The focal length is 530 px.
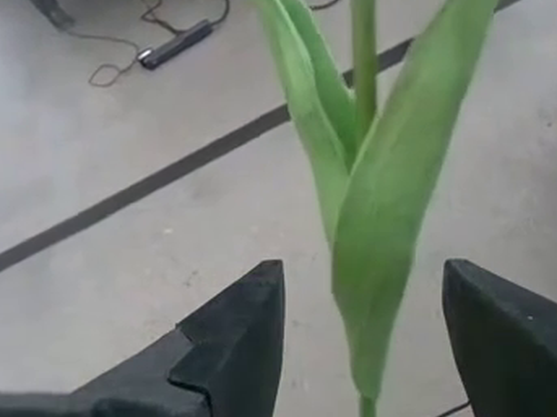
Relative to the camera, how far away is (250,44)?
1.87 m

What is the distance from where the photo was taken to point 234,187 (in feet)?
5.08

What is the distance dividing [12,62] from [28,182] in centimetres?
76.9

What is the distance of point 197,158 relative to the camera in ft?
5.46

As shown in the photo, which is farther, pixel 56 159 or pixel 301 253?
pixel 56 159

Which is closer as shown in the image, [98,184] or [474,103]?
[474,103]

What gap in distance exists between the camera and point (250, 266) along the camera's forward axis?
1388 millimetres

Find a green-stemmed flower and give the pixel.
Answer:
(364, 148)

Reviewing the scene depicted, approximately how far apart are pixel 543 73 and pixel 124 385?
62.06 inches

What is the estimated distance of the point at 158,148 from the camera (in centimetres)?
174.5

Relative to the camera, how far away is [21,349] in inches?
59.33

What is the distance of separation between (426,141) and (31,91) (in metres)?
2.35

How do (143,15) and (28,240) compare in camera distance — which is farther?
(143,15)

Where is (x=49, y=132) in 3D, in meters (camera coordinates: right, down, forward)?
(-0.838, -0.281, 1.988)

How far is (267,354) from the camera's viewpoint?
0.287 feet

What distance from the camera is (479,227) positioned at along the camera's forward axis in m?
1.23

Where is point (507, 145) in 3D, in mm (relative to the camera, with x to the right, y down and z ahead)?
(592, -164, 1317)

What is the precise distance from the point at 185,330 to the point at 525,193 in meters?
1.31
